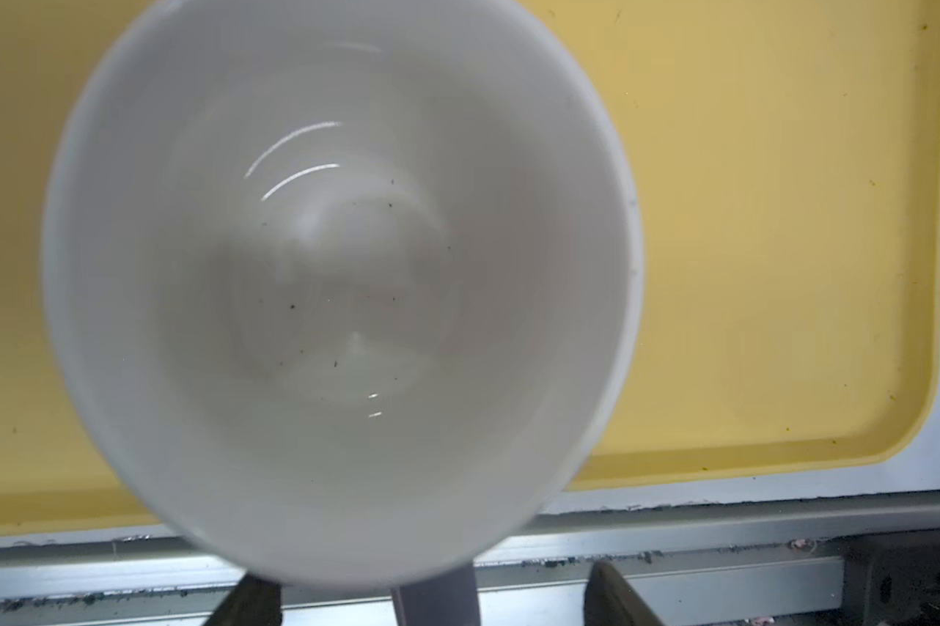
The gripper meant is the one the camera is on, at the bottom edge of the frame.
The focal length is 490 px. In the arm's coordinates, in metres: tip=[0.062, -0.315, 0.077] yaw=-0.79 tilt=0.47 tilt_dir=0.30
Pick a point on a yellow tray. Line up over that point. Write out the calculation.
Yellow tray: pixel (750, 12)
Where the gripper would land: (428, 599)
Error right in the image ≈ 0.140 m
Error up in the image ≈ 0.151 m
Image right, in the arm's axes = (cos(yaw), sin(yaw)) = (cos(-0.79), sin(-0.79)) = (0.704, -0.710)
Image up, in the arm's axes = (-sin(yaw), cos(yaw)) = (0.710, 0.704)
Move = error right · image right + error up · image up = 0.140 · (0.704, -0.710) + 0.151 · (0.710, 0.704) = (0.206, 0.007) m
Target = tip + move = (0.062, -0.315) + (0.206, 0.007) = (0.268, -0.308) m
Length of the move = √(0.206² + 0.007²) = 0.206 m
Lined up before moving (within 0.02 m)? 0.206 ≥ 0.02, so no
